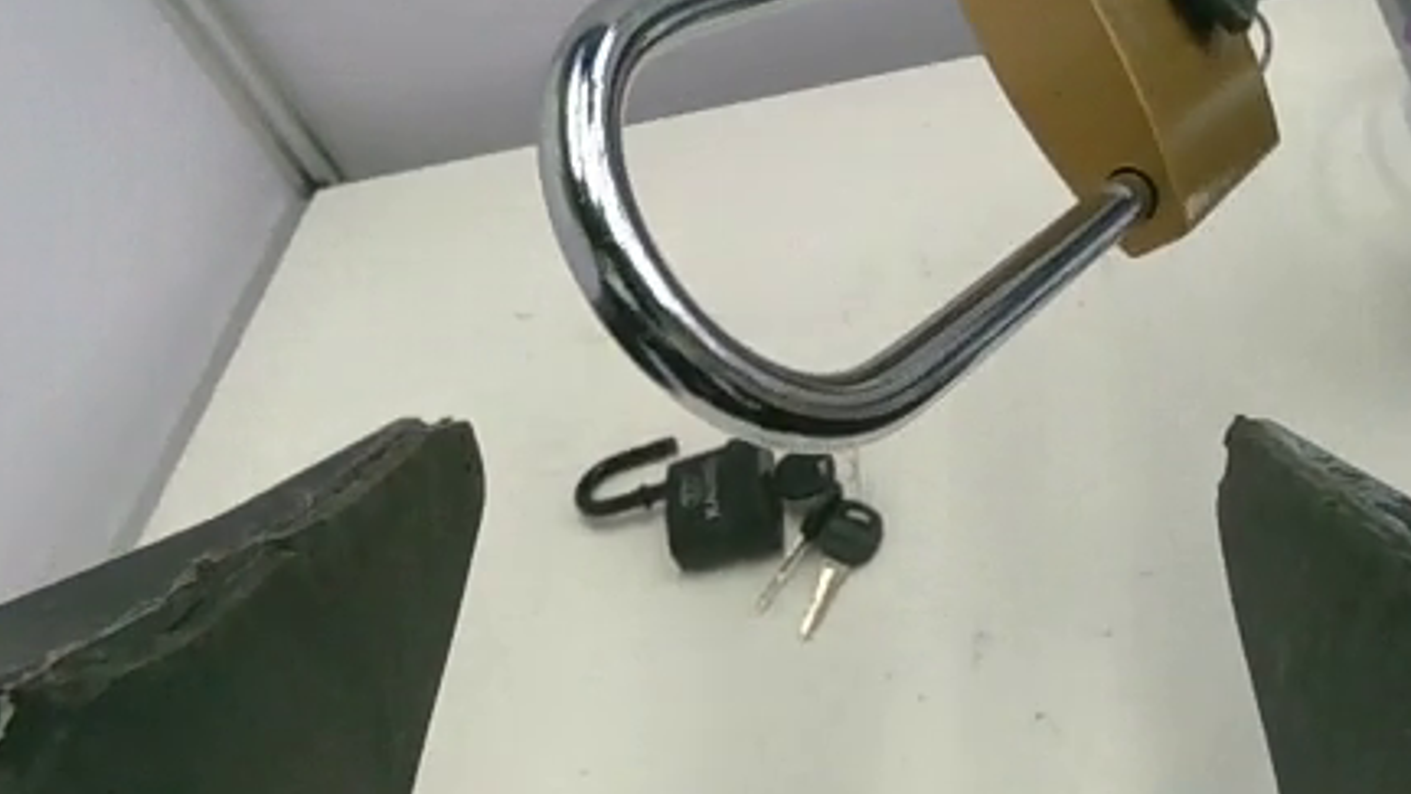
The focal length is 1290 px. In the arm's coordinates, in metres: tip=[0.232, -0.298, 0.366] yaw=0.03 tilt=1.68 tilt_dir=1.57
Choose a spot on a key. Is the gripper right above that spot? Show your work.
Key: at (850, 530)
Spot straight below the gripper: (841, 452)
Gap right in the image: about -0.108 m
Gap up in the image: about 0.238 m, after correcting for the viewing angle (in raw pixels, the point is below the landing spot)
Image right, in the arm's axes = (cos(yaw), sin(yaw)) = (cos(0.03), sin(0.03)) = (1.000, 0.030)
Image up, in the arm's axes = (-sin(yaw), cos(yaw)) = (-0.030, 1.000)
Move = gap right * image right + gap up * image up = -0.108 * (1.000, 0.030) + 0.238 * (-0.030, 1.000) = (-0.115, 0.235) m
Target = tip + move = (0.232, -0.298) + (-0.115, 0.235) = (0.117, -0.063) m
Distance to move = sqrt((-0.115)^2 + 0.235^2) = 0.262 m
Lined up (within 0.02 m)? 0.262 >= 0.02, so no
